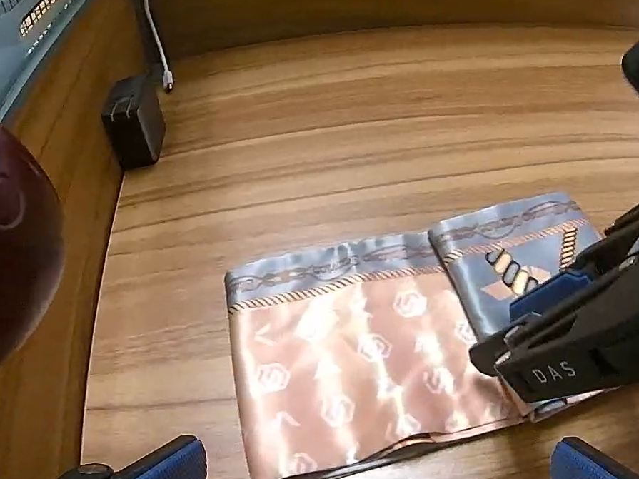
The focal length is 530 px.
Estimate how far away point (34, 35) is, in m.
0.22
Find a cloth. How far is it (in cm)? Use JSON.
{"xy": [350, 340], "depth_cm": 25.7}
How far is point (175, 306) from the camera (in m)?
0.28
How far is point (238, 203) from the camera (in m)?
0.34
